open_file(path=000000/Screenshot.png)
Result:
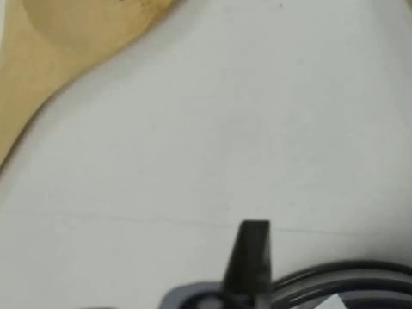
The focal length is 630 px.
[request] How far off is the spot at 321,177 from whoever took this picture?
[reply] around 11.2 inches
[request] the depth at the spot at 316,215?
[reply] around 11.5 inches
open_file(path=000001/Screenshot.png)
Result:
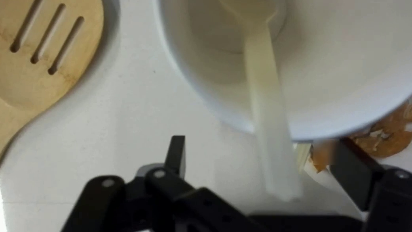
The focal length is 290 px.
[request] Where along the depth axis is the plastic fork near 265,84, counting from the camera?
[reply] around 3.9 inches
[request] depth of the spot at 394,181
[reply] around 4.3 inches
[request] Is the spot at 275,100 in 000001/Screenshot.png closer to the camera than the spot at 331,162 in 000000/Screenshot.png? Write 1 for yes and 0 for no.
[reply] 1
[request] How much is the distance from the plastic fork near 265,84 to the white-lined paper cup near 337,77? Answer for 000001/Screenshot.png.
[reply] around 1.3 inches
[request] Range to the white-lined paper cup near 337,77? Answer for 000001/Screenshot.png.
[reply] around 4.4 inches
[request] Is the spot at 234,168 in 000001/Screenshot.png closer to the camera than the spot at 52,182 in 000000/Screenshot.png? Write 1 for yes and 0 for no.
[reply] 1
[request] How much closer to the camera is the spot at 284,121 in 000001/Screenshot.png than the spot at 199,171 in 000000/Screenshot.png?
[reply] 7.7 inches
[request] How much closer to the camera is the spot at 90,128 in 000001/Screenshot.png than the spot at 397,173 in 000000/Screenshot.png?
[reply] 3.5 inches
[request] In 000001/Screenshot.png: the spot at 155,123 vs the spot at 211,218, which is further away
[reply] the spot at 155,123
